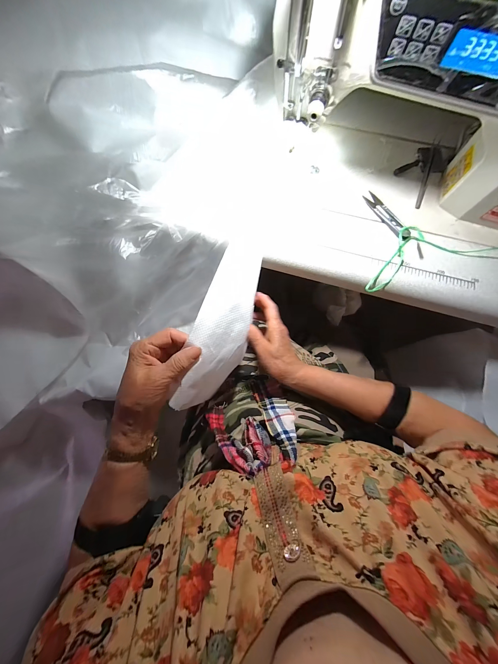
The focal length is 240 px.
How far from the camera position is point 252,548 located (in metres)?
0.189

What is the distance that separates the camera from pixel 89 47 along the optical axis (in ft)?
1.154

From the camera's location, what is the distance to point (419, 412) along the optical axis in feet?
0.970

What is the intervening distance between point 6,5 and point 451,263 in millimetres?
734

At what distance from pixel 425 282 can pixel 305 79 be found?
30.5cm

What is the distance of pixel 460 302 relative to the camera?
349 mm

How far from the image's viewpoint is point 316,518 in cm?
19.8

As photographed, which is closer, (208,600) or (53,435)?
(208,600)

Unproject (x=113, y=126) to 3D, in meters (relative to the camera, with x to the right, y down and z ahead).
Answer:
(-0.232, -0.353, 0.411)

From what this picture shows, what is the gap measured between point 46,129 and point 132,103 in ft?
0.482

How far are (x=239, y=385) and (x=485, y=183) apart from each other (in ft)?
1.532

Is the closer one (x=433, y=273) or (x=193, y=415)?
(x=433, y=273)

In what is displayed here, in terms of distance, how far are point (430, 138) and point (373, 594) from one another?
58.3 centimetres

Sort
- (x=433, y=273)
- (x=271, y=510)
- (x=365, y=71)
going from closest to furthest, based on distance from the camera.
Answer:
(x=271, y=510), (x=365, y=71), (x=433, y=273)

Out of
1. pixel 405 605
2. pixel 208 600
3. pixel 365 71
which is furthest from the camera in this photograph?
pixel 365 71

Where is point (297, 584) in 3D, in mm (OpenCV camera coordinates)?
(32, 168, 160)

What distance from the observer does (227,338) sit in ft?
1.028

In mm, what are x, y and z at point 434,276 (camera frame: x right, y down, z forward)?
(273, -82, 353)

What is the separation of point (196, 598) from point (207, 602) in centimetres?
1.4

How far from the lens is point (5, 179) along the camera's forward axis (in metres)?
0.327

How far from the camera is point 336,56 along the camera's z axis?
0.253 metres

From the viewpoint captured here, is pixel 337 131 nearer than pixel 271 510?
No

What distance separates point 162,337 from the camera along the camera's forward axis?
0.893 ft
